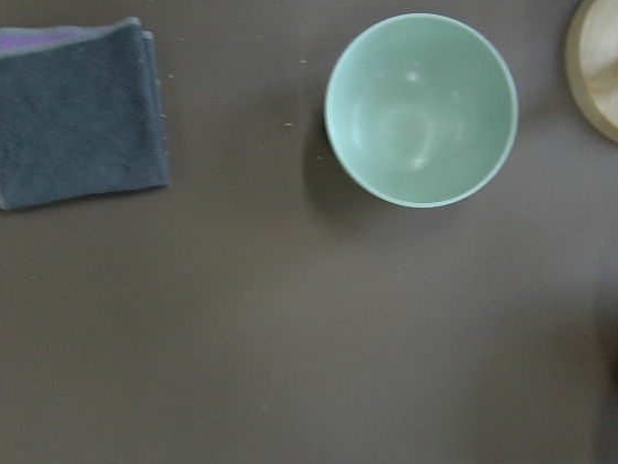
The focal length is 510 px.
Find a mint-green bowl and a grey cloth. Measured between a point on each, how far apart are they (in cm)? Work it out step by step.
Mint-green bowl: pixel (388, 170), depth ~ 39.8 cm
Grey cloth: pixel (71, 110), depth ~ 37.5 cm
Gap across the image ~ 23.9 cm
Depth gap = 39.8 - 37.5 = 2.3 cm
Straight-line distance = sqrt(gap across the image**2 + depth gap**2) = sqrt(23.9**2 + 2.3**2) = 24.0 cm
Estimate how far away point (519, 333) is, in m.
0.412
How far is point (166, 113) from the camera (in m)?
0.390
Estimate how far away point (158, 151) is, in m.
0.376
